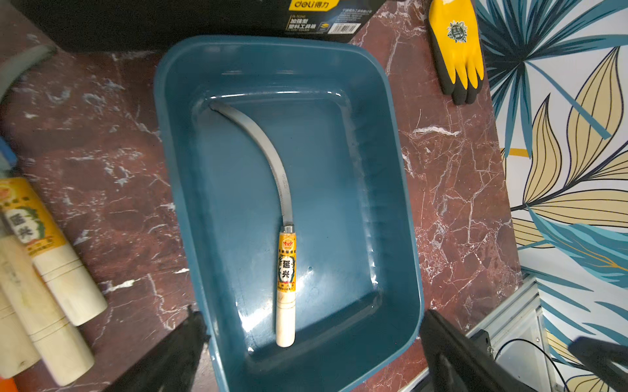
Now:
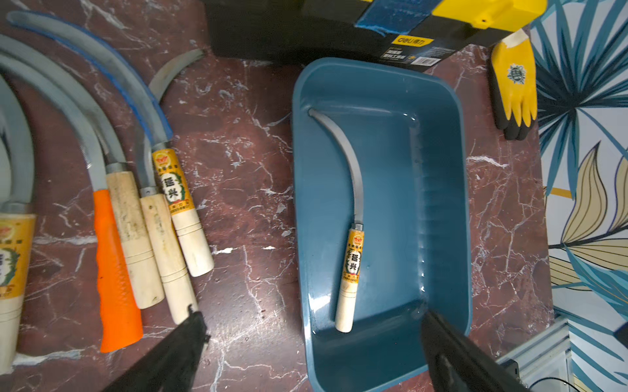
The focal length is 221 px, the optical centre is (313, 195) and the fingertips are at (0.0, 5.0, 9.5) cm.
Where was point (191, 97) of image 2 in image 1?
[43, 107]
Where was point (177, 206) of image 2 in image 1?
[34, 247]
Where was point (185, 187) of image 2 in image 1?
[45, 221]
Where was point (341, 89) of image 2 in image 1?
[240, 73]
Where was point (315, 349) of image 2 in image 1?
[249, 374]
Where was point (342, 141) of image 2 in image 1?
[257, 135]
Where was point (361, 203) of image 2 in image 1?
[289, 202]
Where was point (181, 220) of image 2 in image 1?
[44, 263]
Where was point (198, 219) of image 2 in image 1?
[74, 256]
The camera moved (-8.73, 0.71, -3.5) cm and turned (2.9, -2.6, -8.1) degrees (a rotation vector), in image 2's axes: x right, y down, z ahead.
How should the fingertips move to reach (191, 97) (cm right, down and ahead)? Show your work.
In image 1: (43, 107)
Lens distortion: small
Without the rotation = (43, 107) rotated by (-2.9, 2.6, 8.1) degrees = (85, 90)
Shift in x = 85 − 191 = -106 px
Pixels from centre = 85 − 313 = -228 px
Depth = (focal length × move right − pixels from centre × move ahead) / shift = (221 × (-8.73) − (-228) × (-3.5)) / (-106) = (-1929.33 − 798) / (-106) = -2727.33 / (-106) = 25.7 cm
Right of the camera ≈ -14.2 cm
Down from the camera ≈ -10.8 cm
Offset = (right, down, depth) − fingertips = (-14.2, -10.8, 25.7) − (0.0, 5.0, 9.5) = (-14.2, -15.8, 16.2) cm
Would the fingertips close on that exact spot? no
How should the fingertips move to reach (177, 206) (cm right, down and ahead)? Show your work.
In image 1: (34, 247)
Lens distortion: small
Without the rotation = (34, 247) rotated by (-2.9, 2.6, 8.1) degrees = (51, 218)
Shift in x = 51 − 177 = -126 px
Pixels from centre = 51 − 313 = -262 px
Depth = (focal length × move right − pixels from centre × move ahead) / shift = (221 × (-8.73) − (-262) × (-3.5)) / (-126) = (-1929.33 − 917) / (-126) = -2846.33 / (-126) = 22.6 cm
Right of the camera ≈ -14.0 cm
Down from the camera ≈ 1.0 cm
Offset = (right, down, depth) − fingertips = (-14.0, 1.0, 22.6) − (0.0, 5.0, 9.5) = (-14.0, -4.0, 13.1) cm
Would the fingertips close on that exact spot? no
